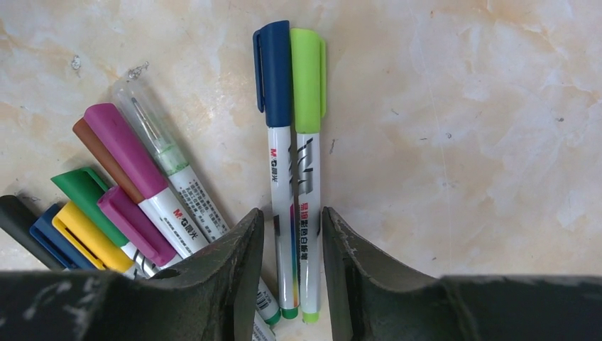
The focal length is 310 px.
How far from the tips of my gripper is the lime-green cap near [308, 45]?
About 7.6 centimetres straight-line.
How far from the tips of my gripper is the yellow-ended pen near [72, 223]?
About 9.9 centimetres straight-line.
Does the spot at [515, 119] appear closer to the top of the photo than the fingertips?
Yes.
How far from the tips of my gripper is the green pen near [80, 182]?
About 9.5 centimetres straight-line.
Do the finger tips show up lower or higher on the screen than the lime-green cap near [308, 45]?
In the image, the finger tips appear lower than the lime-green cap near [308, 45].
